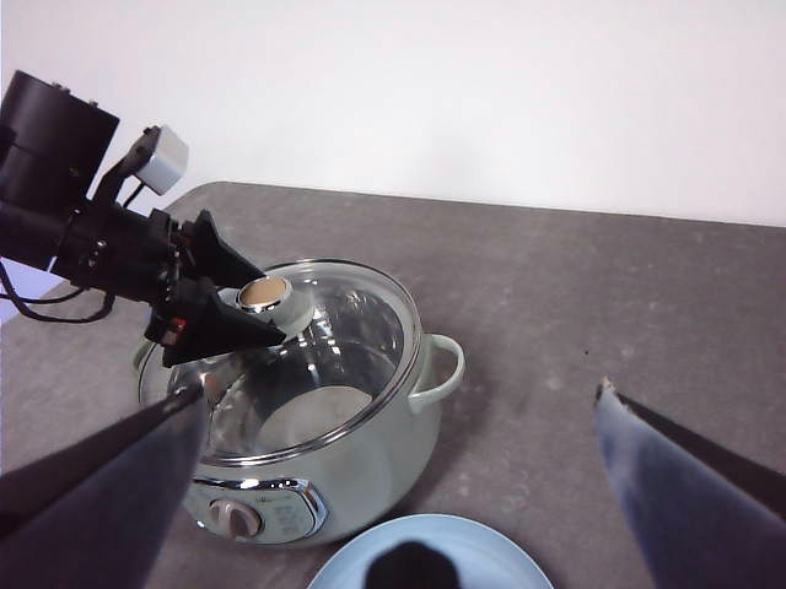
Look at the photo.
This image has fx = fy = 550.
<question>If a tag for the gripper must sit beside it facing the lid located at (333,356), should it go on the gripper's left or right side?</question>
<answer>left</answer>
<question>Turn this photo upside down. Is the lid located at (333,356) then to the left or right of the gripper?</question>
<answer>right</answer>
